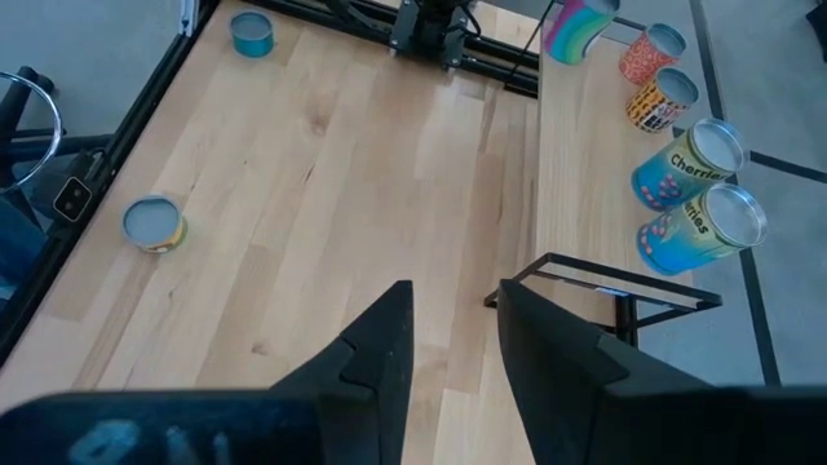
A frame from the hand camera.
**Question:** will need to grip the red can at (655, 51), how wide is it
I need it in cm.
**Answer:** 4.9 cm

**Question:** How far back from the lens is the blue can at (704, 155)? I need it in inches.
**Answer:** 16.8 in

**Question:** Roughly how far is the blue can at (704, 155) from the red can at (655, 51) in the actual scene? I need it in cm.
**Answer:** 20.5 cm

